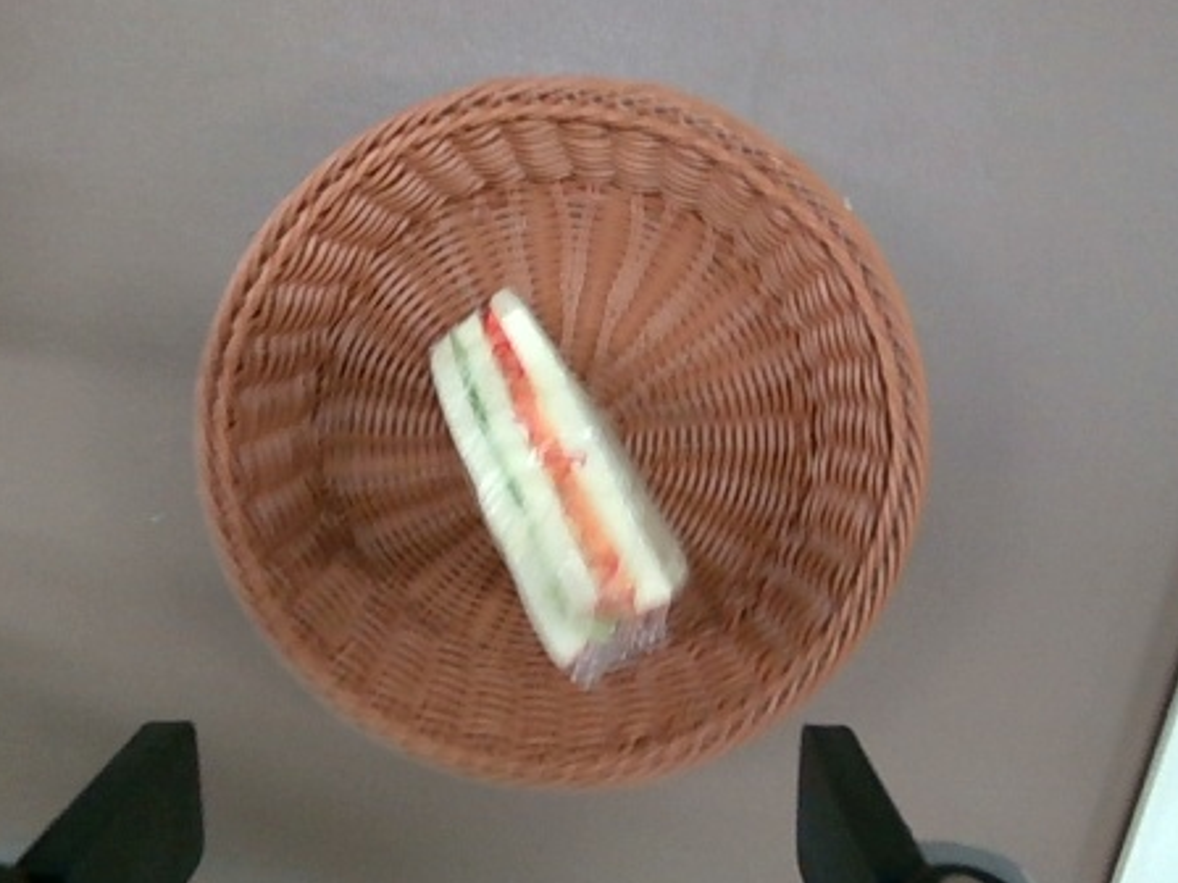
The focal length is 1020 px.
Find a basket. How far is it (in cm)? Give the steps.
Pixel: (343, 639)
Edge pixels: (198, 432), (929, 432)
Span in pixels = 929 − 198 = 731 px
Real span ≈ 29.1 cm
Depth = focal length × real span ÷ span in pixels = 1020 × 29.1 ÷ 731 = 40.6 cm
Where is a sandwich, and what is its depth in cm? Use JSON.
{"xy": [553, 487], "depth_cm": 36.5}
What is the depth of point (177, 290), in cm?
45.1
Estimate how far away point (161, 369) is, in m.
0.46
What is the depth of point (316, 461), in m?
0.45
